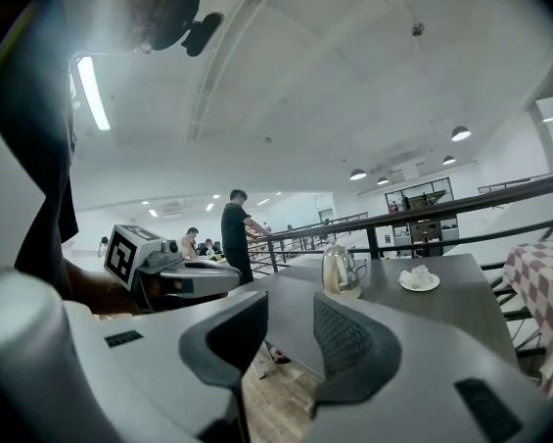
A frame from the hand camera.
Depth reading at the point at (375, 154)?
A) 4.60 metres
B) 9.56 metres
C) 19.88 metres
A)

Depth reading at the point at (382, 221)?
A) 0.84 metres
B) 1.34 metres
A)

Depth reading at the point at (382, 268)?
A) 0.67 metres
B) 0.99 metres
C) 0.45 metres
A)

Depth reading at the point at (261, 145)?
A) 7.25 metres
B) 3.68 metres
B)

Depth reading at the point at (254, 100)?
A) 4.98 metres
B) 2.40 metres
B)

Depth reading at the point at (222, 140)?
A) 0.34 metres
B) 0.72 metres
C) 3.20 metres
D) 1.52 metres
C)

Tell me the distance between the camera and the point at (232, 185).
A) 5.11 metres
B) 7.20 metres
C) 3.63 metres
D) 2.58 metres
C)

